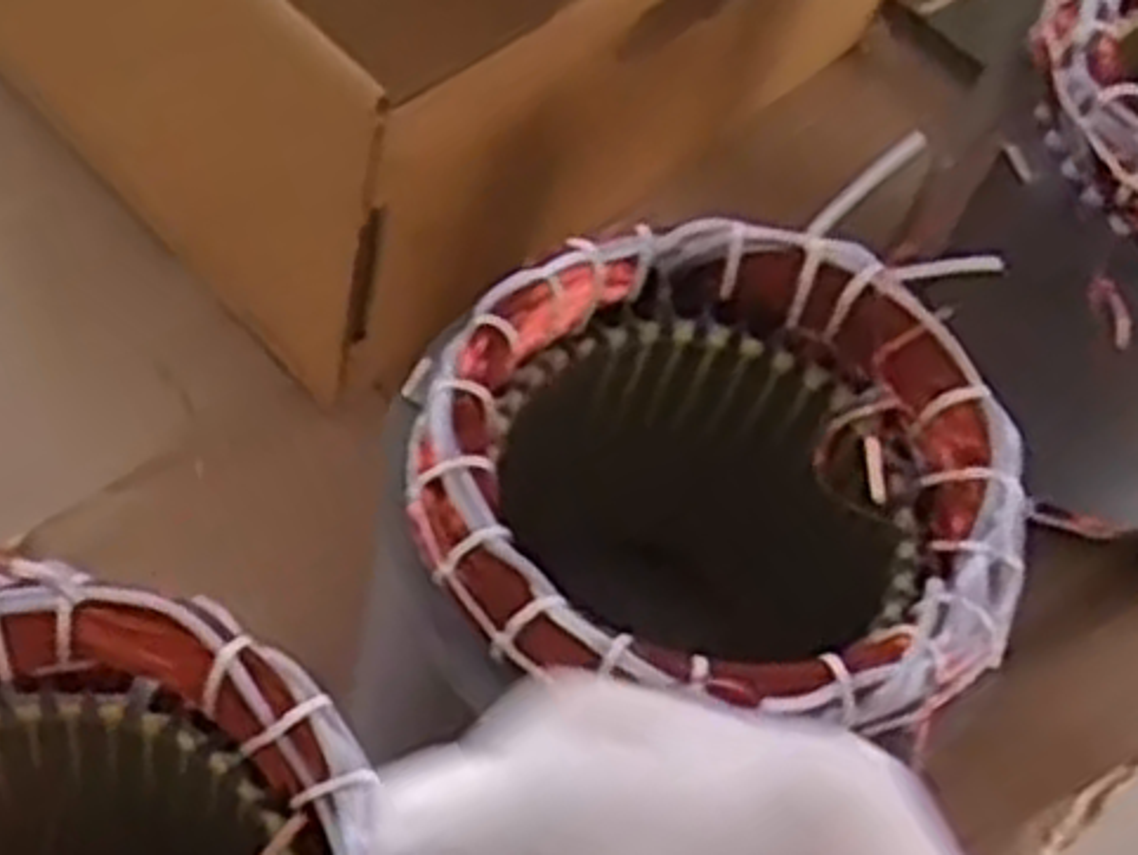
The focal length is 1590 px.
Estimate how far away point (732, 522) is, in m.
0.35
